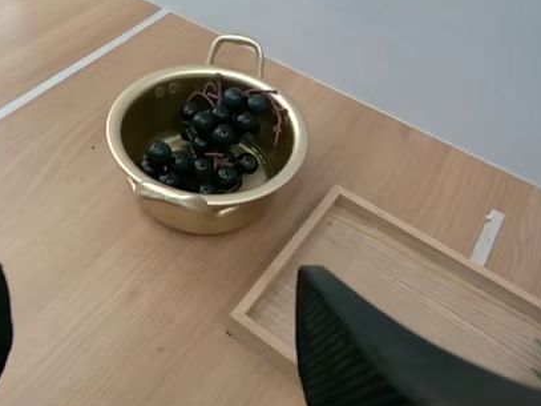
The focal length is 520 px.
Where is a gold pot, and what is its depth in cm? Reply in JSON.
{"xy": [144, 116], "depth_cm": 46.5}
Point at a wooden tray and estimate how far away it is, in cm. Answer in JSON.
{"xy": [451, 301], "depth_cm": 39.5}
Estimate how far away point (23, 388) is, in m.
0.340
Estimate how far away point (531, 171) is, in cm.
49.4
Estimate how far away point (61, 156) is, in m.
0.489
